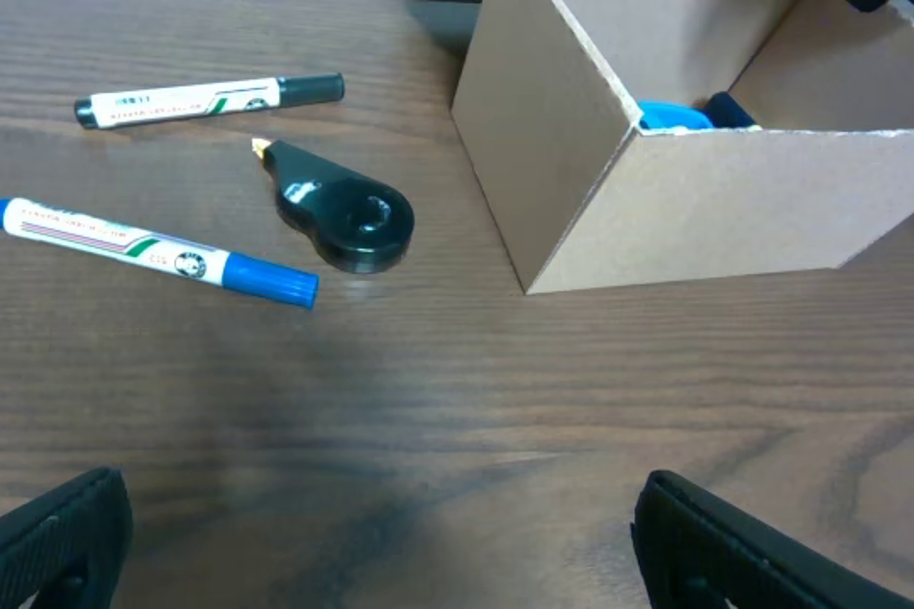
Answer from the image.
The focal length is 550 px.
How far away from the viewer does the smooth white cylindrical whiteboard marker located at (109, 110) sit?
Options: 14 cm | 27 cm
Answer: 27 cm
Estimate the distance from the fingertips to the blue marker located at (134, 246).
Options: 17 cm | 35 cm | 50 cm | 25 cm
Answer: 17 cm
What's the left-right and up-down distance between where the gripper is pointing and the box located at (628, 203)?
Options: 10 cm to the left; 1 cm up | 10 cm to the right; 1 cm up
Answer: 10 cm to the right; 1 cm up
What forward advance puts the fingertips level with the box located at (628, 203)?
Options: 14 cm | 23 cm | 38 cm
Answer: 14 cm
Please give the horizontal and the vertical move that line up the jaws with the smooth white cylindrical whiteboard marker located at (109, 110).
Options: 13 cm to the right; 4 cm down | 13 cm to the left; 4 cm down | 13 cm to the right; 4 cm up | 13 cm to the left; 4 cm up
Answer: 13 cm to the left; 4 cm up
